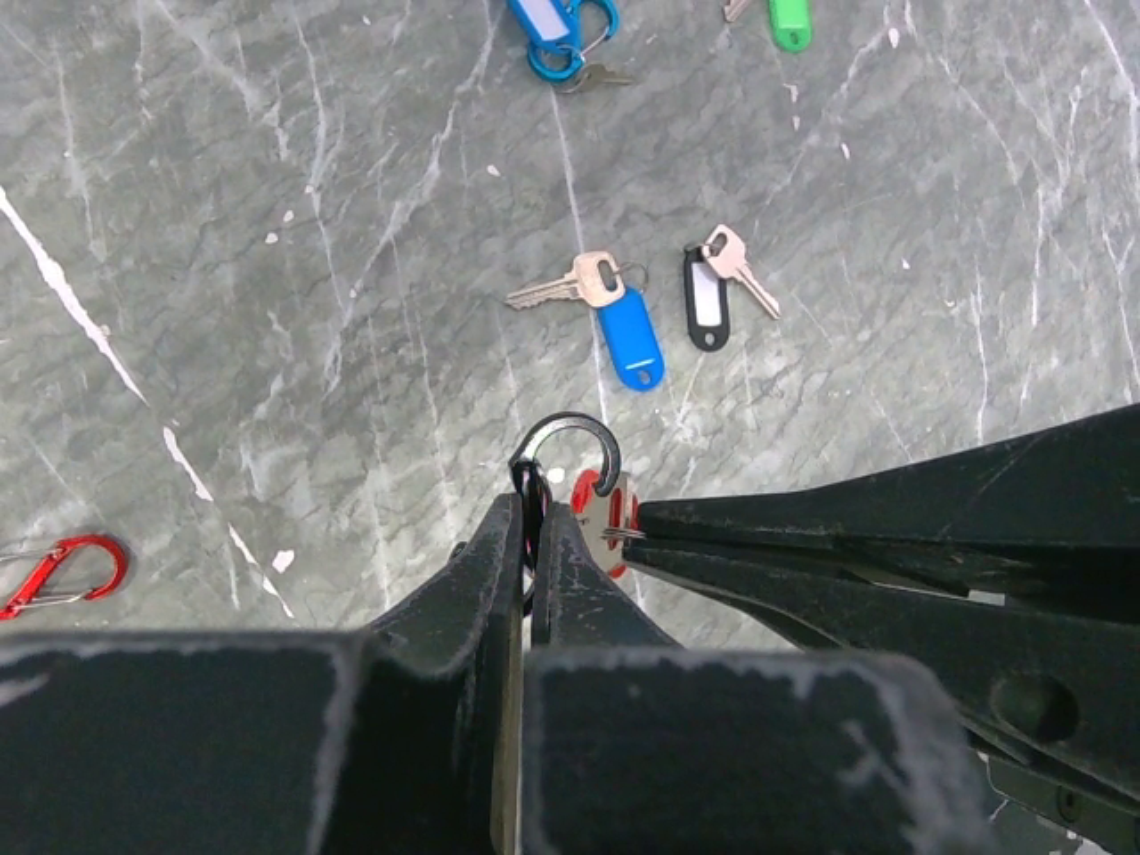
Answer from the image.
1. To be placed on the red carabiner clip, does the blue-tagged key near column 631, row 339 have to go down or up in the frame?
Down.
2. The blue-tagged key: which way does the red carabiner clip have to move to get there, right or left?
Right.
3. Hey, can you tell me if the blue-tagged key is wider than 1.1 centimeters?
Yes.
